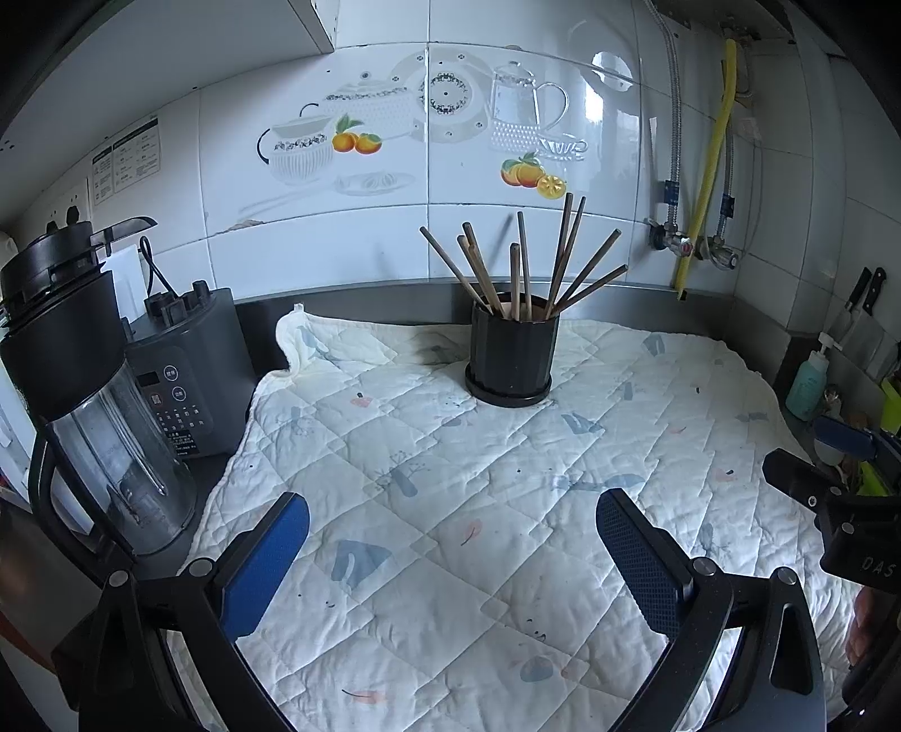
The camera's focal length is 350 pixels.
Can I get the width of the black cylindrical holder @ <508, 372> (millimetres)? Tell me briefly.
That'd be about 98 mm.

How far does the black cylindrical holder @ <508, 372> lie from the point of view of this shot (millimetres)? Tell me briefly.
398 mm from the camera.

I'd like the distance from the camera to the white quilted cloth @ <451, 590>. Report lengths in millimetres. Tell me briefly.
It's about 226 mm away.

Between the white quilted cloth @ <451, 590> and the black cylindrical holder @ <508, 372>, how far is it (millimetres)? Tell me briefly.
Straight line: 249 mm.

